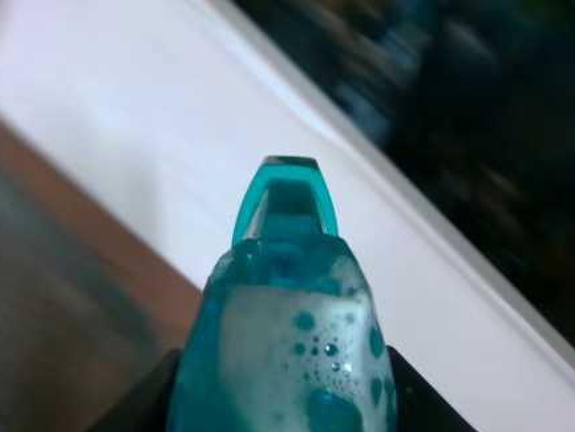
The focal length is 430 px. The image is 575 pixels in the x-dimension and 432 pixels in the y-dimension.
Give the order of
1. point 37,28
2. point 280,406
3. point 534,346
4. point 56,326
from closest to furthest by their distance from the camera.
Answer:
1. point 280,406
2. point 56,326
3. point 37,28
4. point 534,346

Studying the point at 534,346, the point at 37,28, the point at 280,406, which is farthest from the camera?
the point at 534,346

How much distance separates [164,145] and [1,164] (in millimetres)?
245

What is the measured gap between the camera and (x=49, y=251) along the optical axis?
1.970 ft

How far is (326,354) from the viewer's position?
0.065 m

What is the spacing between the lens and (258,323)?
6.8cm

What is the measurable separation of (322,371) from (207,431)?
2.0cm

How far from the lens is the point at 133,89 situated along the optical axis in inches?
23.62

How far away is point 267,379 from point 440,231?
576mm

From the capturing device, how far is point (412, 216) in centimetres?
59.1

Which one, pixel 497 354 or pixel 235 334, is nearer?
pixel 235 334

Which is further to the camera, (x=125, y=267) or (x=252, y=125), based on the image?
(x=125, y=267)

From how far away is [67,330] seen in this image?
0.555 meters

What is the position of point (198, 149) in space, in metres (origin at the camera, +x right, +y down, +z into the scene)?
(-0.129, -0.096, 0.621)

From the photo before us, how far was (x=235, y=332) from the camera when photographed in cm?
6.9

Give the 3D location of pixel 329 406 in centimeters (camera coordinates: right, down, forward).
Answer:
(0.6, 2.8, 6.3)

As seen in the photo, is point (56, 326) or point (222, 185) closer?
point (56, 326)

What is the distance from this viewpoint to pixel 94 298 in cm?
60.6

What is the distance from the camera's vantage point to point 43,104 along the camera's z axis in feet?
2.141

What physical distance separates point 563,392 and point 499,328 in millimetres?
152

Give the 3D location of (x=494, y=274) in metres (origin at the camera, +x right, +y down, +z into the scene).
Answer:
(0.295, 0.083, 0.624)

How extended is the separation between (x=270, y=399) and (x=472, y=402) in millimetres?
776

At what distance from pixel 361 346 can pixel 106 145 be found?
671mm
